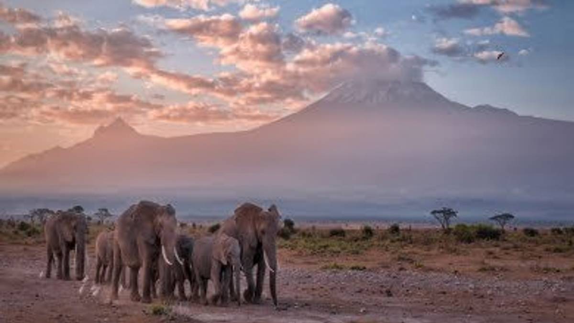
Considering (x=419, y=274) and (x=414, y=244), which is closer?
(x=419, y=274)

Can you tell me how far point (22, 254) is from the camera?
44.2 metres

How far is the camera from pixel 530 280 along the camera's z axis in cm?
3159

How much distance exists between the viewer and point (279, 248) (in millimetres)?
51219

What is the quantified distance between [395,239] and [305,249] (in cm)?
1494

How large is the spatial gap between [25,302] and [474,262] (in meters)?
24.6

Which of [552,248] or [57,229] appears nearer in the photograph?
[57,229]

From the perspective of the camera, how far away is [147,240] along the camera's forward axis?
22453 mm

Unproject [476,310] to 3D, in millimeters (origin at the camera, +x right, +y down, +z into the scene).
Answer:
(5078, 3995, 22859)

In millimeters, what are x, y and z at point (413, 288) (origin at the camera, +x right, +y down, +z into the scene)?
(4113, 4121, 27656)

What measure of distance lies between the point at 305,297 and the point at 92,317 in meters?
7.57

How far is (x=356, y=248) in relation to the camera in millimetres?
51000

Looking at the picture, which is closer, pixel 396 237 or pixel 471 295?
pixel 471 295

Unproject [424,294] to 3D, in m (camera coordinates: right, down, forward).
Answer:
(4.24, 4.10, 26.33)

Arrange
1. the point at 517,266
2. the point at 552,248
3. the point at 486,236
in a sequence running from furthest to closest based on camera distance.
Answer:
the point at 486,236
the point at 552,248
the point at 517,266

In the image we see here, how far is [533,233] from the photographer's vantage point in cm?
7581

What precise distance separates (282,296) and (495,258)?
2150cm

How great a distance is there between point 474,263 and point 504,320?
1968 centimetres

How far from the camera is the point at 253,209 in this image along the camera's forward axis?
2402 centimetres

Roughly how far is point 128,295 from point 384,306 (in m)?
7.26

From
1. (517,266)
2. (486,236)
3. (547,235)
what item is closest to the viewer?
(517,266)

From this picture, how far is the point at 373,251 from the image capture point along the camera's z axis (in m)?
48.8

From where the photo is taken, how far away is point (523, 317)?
2192cm
